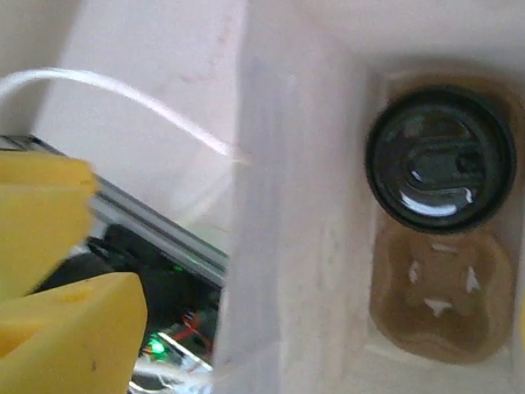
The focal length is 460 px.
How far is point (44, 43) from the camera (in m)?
0.578
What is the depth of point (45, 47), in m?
0.582
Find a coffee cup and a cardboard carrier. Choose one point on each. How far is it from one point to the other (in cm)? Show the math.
Coffee cup: at (439, 157), depth: about 25.9 cm
Cardboard carrier: at (439, 309), depth: about 37.3 cm
Difference across the image: about 13.4 cm
Depth difference = 37.3 - 25.9 = 11.4 cm
Straight-line distance = sqrt(difference across the image^2 + depth difference^2) = sqrt(13.4^2 + 11.4^2) = 17.6 cm
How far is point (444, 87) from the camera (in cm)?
26.1
